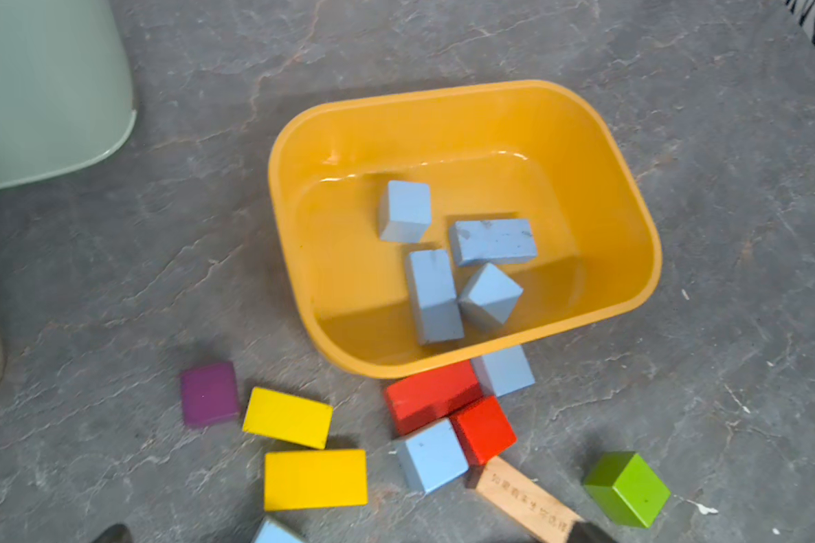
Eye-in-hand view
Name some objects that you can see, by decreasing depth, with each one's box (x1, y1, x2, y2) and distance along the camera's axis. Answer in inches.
- yellow plastic bin: [269, 81, 661, 378]; 14.5 in
- blue block: [449, 219, 537, 267]; 13.2 in
- blue block: [378, 180, 432, 243]; 12.3 in
- blue block: [406, 250, 464, 345]; 12.2 in
- blue block: [459, 263, 523, 329]; 12.0 in
- blue block: [471, 346, 535, 397]; 11.5 in
- red block: [385, 361, 484, 436]; 11.5 in
- green cube: [583, 452, 670, 528]; 11.1 in
- red block: [451, 397, 517, 466]; 11.0 in
- yellow block: [243, 388, 333, 450]; 10.9 in
- blue block: [395, 419, 469, 493]; 10.5 in
- yellow block: [264, 450, 368, 511]; 10.4 in
- purple block: [181, 362, 240, 428]; 10.1 in

